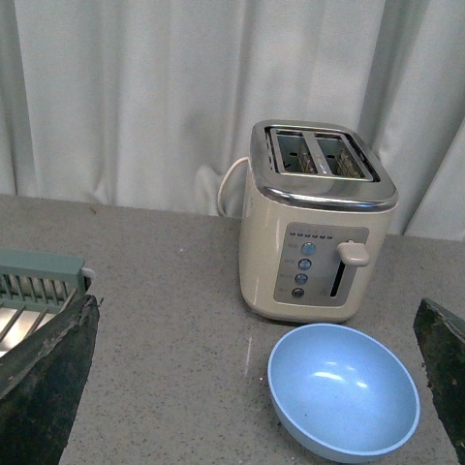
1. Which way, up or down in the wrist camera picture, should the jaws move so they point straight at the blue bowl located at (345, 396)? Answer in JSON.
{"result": "down"}
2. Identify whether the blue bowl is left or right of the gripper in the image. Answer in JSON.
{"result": "right"}
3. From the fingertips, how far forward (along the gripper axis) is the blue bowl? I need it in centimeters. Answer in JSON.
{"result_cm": 18.2}
